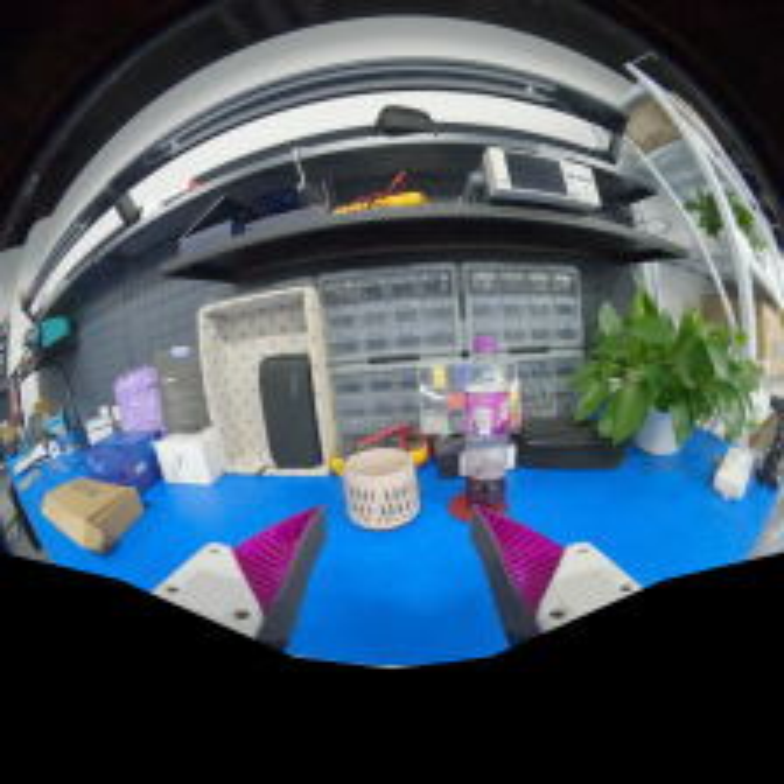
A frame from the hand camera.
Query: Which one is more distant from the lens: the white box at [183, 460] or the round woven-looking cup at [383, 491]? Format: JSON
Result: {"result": "white box"}
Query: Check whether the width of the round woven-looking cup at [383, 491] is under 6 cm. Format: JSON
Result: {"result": false}
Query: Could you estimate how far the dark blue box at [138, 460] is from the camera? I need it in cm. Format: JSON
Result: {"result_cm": 45.9}
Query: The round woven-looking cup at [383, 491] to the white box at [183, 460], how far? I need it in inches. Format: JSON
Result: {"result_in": 17.4}
